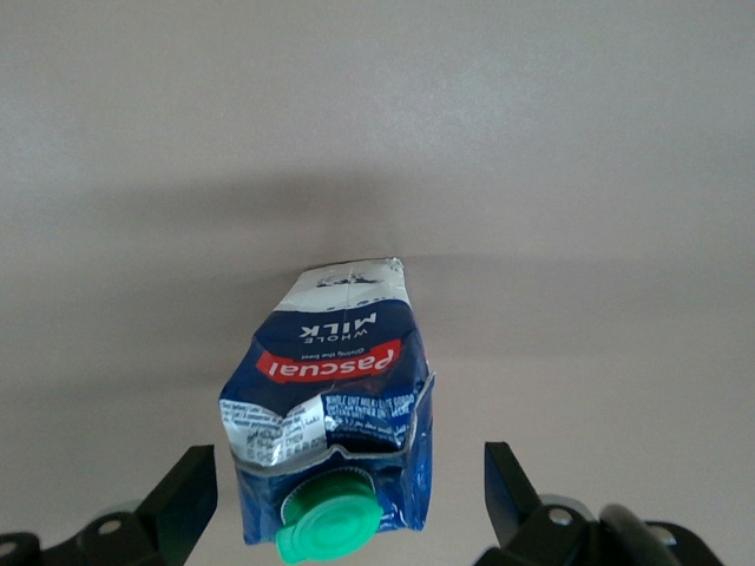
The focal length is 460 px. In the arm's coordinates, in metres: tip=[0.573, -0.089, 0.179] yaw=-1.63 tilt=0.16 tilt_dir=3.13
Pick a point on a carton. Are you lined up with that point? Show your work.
Carton: pixel (336, 389)
Going straight down, the gripper lands at: (350, 450)
Offset right in the image ≈ -0.003 m
Offset up in the image ≈ 0.030 m
Image right, in the arm's axes = (cos(yaw), sin(yaw)) = (cos(-1.63), sin(-1.63)) = (-0.059, -0.998)
Image up, in the arm's axes = (-sin(yaw), cos(yaw)) = (0.998, -0.059)
Move = offset right × image right + offset up × image up = -0.003 × (-0.059, -0.998) + 0.030 × (0.998, -0.059) = (0.030, 0.001) m
New position = tip + move = (0.573, -0.089) + (0.030, 0.001) = (0.603, -0.088) m
Distance to move = √(0.030² + 0.001²) = 0.030 m
Lined up (within 0.02 m)? 0.030 ≥ 0.02, so no
